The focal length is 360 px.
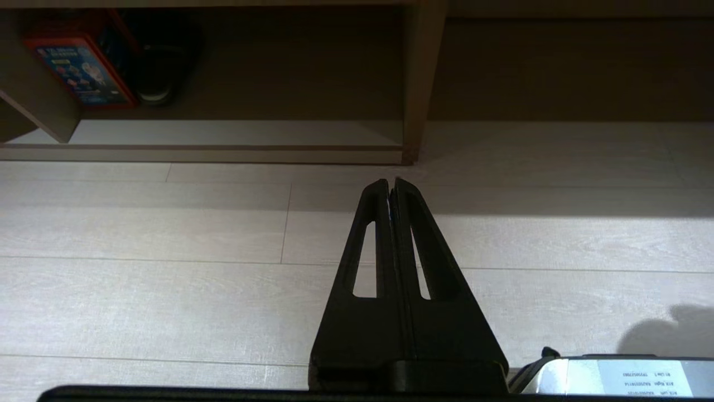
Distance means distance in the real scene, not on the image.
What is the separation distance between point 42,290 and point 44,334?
9.7 cm

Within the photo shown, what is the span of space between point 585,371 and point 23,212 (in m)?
1.164

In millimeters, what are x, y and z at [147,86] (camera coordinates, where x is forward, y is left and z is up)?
(826, 484, 269)

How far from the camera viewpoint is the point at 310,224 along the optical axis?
2.673 feet

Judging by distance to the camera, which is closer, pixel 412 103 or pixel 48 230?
pixel 412 103

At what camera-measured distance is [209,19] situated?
3.313ft

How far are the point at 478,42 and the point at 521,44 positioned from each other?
12.1cm

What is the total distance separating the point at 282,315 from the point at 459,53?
83.8cm

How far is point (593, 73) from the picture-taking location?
0.983 m

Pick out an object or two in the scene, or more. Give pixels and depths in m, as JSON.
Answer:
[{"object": "pale plank floor", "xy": [167, 279], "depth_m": 0.768}, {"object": "upright wooden panel", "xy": [415, 111], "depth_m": 0.711}]

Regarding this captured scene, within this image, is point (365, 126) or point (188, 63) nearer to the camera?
point (365, 126)

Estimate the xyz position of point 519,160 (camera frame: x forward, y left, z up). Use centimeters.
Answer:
(86.9, -38.3, 10.5)

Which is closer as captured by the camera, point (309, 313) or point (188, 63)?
point (309, 313)

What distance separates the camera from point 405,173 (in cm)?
83.7

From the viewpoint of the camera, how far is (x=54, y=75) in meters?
0.794

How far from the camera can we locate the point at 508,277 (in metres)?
0.744

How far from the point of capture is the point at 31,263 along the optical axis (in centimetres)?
79.7

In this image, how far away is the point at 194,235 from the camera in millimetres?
812
